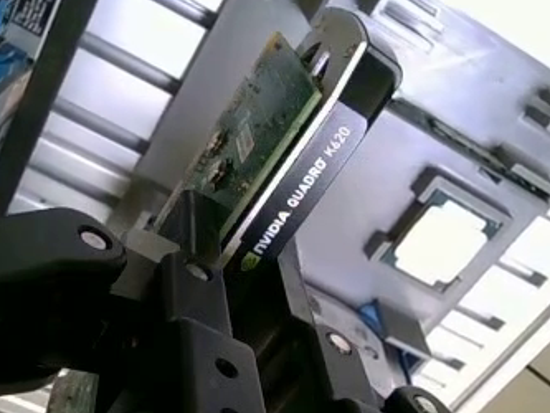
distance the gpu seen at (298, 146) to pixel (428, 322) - 0.328 m.
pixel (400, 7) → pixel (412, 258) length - 0.143 m.
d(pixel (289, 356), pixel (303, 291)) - 0.018 m.
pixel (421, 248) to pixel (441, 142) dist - 0.061 m.
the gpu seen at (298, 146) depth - 0.128 m.
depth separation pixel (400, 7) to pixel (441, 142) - 0.054 m.
